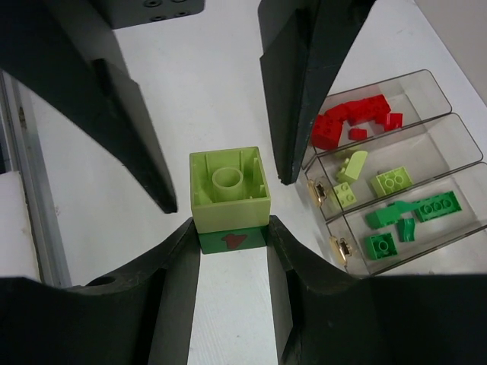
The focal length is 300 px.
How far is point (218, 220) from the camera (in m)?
0.133
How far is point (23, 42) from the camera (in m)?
0.065
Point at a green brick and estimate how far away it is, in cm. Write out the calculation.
Location: (381, 247)
Opposite edges: (367, 249), (393, 243)
Span in the image = √((393 − 367)² + (249 − 243)²) = 27 px
Physical span ≈ 3.7 cm
Distance from the camera = focal length × physical span ÷ span in the image = 300 × 3.7 ÷ 27 = 41.1 cm
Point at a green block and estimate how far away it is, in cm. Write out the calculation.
Location: (230, 197)
Opposite edges: (224, 150), (234, 229)
Span in the image = √((234 − 224)² + (229 − 150)²) = 80 px
Physical span ≈ 3.8 cm
Distance from the camera = focal length × physical span ÷ span in the image = 300 × 3.8 ÷ 80 = 14.2 cm
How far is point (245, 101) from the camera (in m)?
0.477
